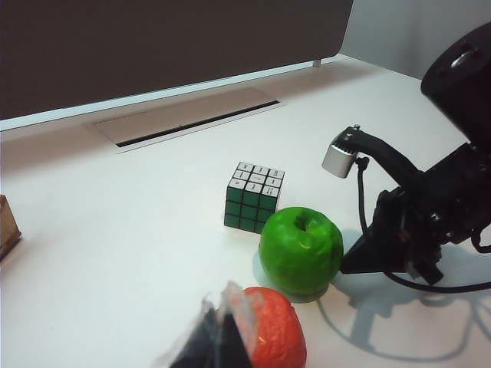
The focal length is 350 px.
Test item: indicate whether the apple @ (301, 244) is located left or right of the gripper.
right
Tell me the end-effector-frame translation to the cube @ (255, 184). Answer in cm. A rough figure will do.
1 right, 11 down, 27 forward
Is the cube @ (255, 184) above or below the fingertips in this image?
above
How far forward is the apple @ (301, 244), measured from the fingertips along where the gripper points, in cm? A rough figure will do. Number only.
17
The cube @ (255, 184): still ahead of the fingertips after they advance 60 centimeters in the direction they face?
nope
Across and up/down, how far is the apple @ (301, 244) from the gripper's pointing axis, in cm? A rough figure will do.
5 right, 11 down
